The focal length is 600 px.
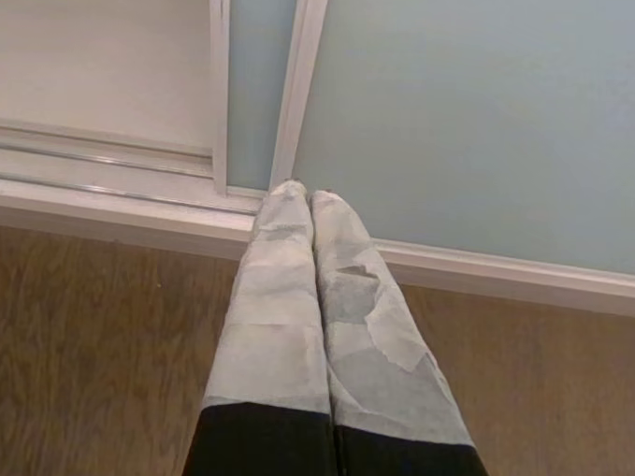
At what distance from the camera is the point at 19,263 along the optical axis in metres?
0.682

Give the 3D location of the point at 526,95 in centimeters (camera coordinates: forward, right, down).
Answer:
(44.6, 14.5, -10.1)

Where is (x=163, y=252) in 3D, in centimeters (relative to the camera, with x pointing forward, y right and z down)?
(71.7, -18.8, 1.7)

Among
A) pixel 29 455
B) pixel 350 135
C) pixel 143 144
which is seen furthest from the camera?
pixel 143 144

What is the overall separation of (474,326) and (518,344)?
0.180 feet

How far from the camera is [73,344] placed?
2.156 feet

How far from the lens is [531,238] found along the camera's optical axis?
635mm

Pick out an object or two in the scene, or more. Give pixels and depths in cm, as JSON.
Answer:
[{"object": "door", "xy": [584, 69], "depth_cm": 42.0}]

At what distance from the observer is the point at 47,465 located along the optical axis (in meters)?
0.604

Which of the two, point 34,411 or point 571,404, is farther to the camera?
point 571,404

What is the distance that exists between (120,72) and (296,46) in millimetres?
401

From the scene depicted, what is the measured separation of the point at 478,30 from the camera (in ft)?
1.293

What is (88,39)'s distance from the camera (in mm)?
737

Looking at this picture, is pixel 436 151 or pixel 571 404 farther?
pixel 571 404

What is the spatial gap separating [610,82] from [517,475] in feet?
1.457

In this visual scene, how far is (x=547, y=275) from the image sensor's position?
695mm

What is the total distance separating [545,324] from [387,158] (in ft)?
1.173

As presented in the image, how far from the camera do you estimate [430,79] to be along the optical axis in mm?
435
